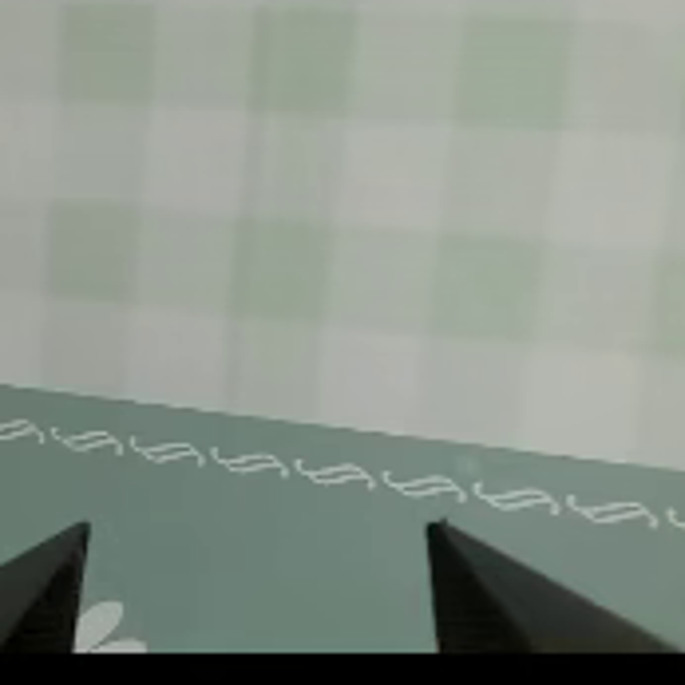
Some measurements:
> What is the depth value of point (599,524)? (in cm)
Depth: 35.0 centimeters.
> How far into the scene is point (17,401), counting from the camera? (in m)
Point (17,401) sits about 0.374 meters away.
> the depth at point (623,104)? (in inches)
I'd estimate 13.4 inches.
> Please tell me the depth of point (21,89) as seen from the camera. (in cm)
Somewhere near 36.6 centimeters.
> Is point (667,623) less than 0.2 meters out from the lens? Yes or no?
No
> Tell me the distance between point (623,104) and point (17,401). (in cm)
~26.4 centimeters
